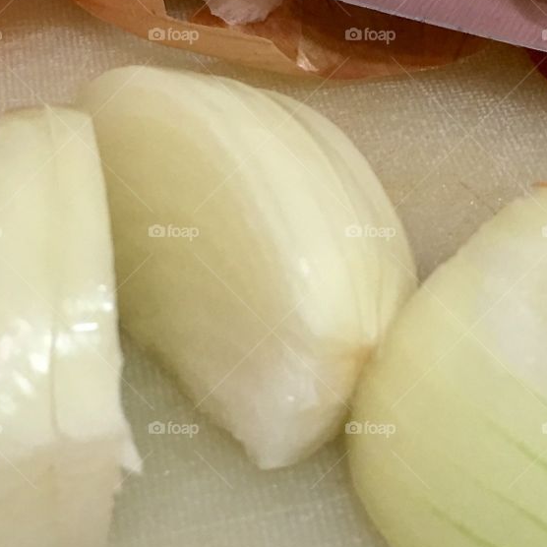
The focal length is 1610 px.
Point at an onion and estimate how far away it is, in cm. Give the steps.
Location: (248, 251)
Opposite edges: (161, 70), (335, 433)
Apparent span = sqrt((335 - 161)^2 + (433 - 70)^2) = 403 px
Real span ≈ 7.3 cm
Distance = focal length * real span / apparent span = 1610 * 7.3 / 403 = 29.2 cm
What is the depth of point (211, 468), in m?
0.295
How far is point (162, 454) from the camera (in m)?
0.295
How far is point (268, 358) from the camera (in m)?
0.285
